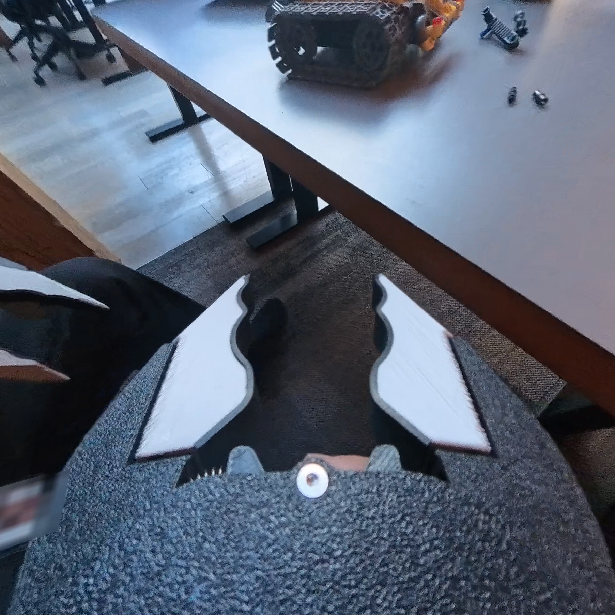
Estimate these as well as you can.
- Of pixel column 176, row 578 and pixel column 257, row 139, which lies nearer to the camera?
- pixel column 176, row 578
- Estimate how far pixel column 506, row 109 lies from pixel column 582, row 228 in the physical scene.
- 5.0 inches
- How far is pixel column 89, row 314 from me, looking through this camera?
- 13.9 inches
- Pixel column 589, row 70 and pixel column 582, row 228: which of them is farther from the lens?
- pixel column 589, row 70
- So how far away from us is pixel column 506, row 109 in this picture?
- 8.1 inches
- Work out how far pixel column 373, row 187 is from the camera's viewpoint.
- 7.0 inches
